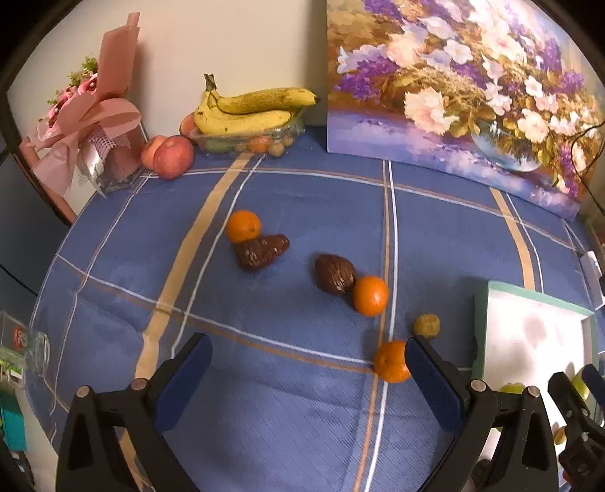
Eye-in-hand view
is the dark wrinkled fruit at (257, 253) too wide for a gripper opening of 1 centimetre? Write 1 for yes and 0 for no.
1
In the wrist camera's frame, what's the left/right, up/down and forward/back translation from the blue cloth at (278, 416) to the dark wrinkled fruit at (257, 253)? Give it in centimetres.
2.4 centimetres left, 13.8 centimetres up, 5.6 centimetres forward
